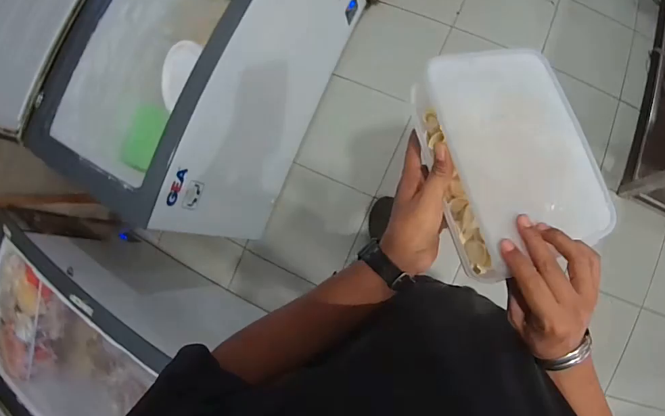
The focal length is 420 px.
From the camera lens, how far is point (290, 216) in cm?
152.9

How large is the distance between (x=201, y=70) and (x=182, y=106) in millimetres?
93

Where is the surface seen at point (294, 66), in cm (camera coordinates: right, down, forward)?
(-12.3, -42.2, 120.7)

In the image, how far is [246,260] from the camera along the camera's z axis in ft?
5.173

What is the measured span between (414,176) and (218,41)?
66.7cm

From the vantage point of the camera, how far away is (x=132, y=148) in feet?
4.197

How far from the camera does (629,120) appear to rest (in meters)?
1.297

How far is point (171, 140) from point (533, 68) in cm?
76.4

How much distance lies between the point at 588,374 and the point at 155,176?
0.905 m

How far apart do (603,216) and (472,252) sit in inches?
5.86

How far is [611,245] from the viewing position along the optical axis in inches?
51.40

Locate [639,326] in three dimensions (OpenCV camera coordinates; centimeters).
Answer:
(113.2, 48.5, 121.6)

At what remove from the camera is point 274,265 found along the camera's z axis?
158.0 cm

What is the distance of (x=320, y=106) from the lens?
1552mm

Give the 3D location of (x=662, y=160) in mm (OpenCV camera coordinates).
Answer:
(1219, -159, 1187)

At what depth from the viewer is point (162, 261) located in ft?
5.082

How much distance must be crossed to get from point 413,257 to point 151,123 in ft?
3.913

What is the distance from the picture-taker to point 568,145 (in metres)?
0.383
